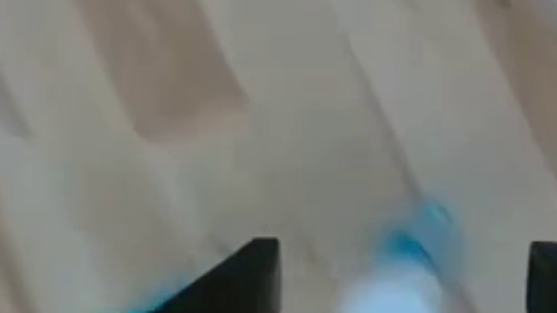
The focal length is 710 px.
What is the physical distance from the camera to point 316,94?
250mm

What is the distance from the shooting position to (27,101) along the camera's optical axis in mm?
290

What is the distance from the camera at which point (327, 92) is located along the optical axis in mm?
249

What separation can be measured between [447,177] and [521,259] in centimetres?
3.7

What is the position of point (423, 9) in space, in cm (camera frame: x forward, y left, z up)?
(23.5, -4.9, 5.0)

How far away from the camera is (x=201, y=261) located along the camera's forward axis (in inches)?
10.76

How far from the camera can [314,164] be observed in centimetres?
25.4

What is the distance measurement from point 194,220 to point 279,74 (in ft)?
0.213

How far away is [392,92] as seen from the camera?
0.792 ft

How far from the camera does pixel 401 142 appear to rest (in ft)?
0.796

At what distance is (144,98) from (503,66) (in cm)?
13.3

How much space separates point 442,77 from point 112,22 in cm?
12.6

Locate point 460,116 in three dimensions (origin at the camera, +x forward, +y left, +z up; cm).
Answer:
(23.5, -6.2, 1.4)

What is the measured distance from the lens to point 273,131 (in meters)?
0.257

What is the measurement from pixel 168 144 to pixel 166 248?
0.133 feet

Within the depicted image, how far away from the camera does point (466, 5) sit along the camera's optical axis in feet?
0.754

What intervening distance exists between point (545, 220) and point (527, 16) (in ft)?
0.223

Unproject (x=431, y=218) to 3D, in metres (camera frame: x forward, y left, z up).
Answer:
(0.242, -0.054, -0.021)
